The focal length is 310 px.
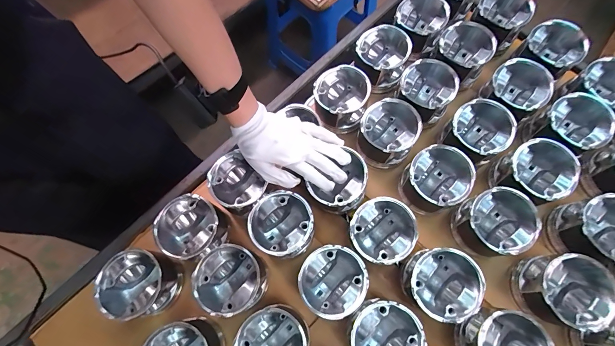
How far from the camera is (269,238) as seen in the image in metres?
0.495

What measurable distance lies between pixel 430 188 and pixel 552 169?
0.584ft

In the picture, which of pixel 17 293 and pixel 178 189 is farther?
pixel 17 293

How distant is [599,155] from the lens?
479 mm

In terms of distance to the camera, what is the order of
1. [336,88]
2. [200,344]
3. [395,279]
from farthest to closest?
[336,88] → [395,279] → [200,344]

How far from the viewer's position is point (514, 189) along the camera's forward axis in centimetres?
43.9

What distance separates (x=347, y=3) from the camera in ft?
3.145

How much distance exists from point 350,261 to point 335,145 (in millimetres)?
177

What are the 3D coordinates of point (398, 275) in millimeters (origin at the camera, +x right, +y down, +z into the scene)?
(146, 165, 497)

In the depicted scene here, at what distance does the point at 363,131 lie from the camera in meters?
0.495

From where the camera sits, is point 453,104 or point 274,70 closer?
point 453,104

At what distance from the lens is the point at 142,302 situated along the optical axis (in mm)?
424

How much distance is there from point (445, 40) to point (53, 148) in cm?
65.6

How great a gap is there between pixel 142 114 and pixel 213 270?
306 millimetres

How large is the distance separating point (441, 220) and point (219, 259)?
362 millimetres

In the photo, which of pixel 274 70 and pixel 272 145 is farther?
pixel 274 70

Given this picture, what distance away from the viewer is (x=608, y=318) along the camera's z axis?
38.5 cm

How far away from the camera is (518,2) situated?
1.834 feet

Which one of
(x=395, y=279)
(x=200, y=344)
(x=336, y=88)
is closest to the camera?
(x=200, y=344)

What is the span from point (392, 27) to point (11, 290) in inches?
61.51

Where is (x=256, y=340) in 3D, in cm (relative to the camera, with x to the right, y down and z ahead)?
(-6.8, 22.6, 41.6)

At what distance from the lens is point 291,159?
45.6 centimetres

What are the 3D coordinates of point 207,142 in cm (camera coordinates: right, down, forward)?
(-44.9, -13.9, 138.6)
